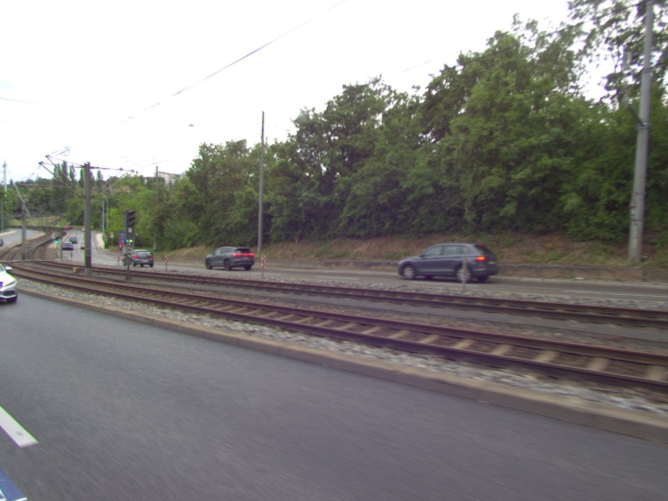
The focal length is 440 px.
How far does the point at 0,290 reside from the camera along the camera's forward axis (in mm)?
14069

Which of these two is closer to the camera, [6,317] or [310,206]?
[6,317]

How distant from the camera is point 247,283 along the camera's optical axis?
18445 mm

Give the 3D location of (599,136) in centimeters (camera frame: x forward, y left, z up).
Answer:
(1914, -1156, 482)

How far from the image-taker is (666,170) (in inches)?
673

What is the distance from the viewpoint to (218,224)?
146 feet

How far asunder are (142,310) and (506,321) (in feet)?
26.4

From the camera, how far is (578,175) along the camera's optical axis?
19306mm

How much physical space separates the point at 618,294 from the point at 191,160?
150ft

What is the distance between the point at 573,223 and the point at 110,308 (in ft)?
59.3

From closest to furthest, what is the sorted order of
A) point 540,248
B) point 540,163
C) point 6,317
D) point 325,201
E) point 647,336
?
point 647,336 < point 6,317 < point 540,163 < point 540,248 < point 325,201

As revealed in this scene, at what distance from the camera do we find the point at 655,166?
17818mm

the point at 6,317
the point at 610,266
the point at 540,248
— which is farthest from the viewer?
the point at 540,248

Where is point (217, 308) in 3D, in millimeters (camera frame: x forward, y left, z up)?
(12283, 3262, -1574)

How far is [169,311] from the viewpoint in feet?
36.7

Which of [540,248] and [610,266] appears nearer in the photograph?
[610,266]

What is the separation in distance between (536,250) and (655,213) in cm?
457

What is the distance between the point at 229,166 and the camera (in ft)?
141

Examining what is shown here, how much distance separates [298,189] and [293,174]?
112 centimetres

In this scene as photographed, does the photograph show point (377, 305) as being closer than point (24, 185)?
Yes

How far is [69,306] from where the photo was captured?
12.3m

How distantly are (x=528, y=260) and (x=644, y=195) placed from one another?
484 cm

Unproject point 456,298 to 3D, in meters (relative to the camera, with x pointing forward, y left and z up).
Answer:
(12.04, -3.35, -1.28)
